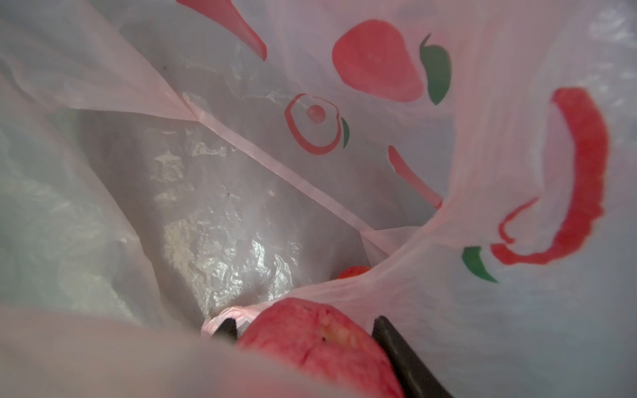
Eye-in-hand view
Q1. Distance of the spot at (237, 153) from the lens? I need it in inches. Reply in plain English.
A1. Measured from the camera, the spot at (237, 153) is 7.3 in away.

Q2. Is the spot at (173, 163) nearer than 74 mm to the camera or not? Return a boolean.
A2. False

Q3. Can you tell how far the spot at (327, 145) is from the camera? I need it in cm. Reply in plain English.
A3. Looking through the camera, the spot at (327, 145) is about 19.9 cm away.

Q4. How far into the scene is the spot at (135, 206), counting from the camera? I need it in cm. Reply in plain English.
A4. The spot at (135, 206) has a depth from the camera of 16.7 cm.

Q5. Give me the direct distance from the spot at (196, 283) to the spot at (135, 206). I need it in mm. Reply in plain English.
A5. The spot at (196, 283) and the spot at (135, 206) sit about 70 mm from each other.

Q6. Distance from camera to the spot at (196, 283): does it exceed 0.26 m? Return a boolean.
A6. False

